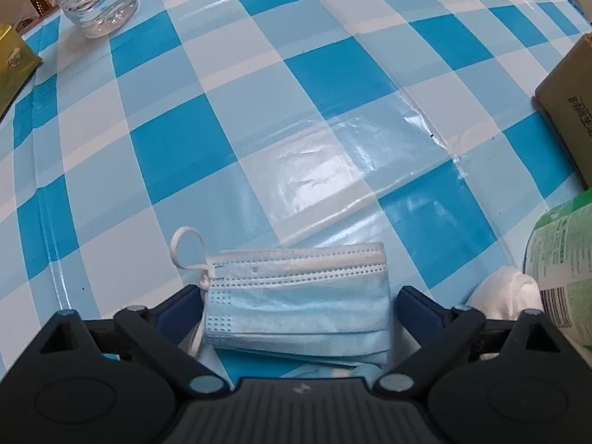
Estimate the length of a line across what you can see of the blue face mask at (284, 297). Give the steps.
Real size ≈ 7.6 cm
Endpoints: (205, 291), (390, 306)
Size in the image = √((390 − 205)² + (306 − 291)²) = 186 px
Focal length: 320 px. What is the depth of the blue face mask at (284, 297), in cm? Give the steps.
Distance = focal length × real size ÷ size in the image = 320 × 7.6 ÷ 186 = 13.1 cm
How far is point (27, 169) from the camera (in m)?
0.173
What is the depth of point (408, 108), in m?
0.187
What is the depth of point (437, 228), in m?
0.165
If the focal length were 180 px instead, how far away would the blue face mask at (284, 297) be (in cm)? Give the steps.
Distance = focal length × real size ÷ size in the image = 180 × 7.6 ÷ 186 = 7.4 cm
